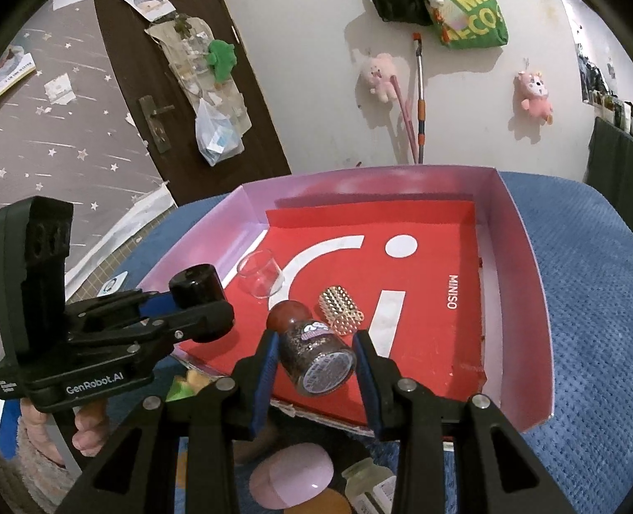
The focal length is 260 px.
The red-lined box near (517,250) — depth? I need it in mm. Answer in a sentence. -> The estimated depth of the red-lined box near (517,250) from the camera is 130 millimetres.
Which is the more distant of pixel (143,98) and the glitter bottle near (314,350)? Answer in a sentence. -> Of pixel (143,98) and the glitter bottle near (314,350), the more remote from the camera is pixel (143,98).
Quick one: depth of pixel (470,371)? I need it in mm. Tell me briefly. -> The distance from the camera to pixel (470,371) is 128 millimetres.
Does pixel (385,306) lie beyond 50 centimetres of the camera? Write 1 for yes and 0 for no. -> 0
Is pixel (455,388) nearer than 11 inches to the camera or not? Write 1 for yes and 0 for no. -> 1
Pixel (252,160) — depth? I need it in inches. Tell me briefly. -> Measured from the camera, pixel (252,160) is 49.4 inches away.
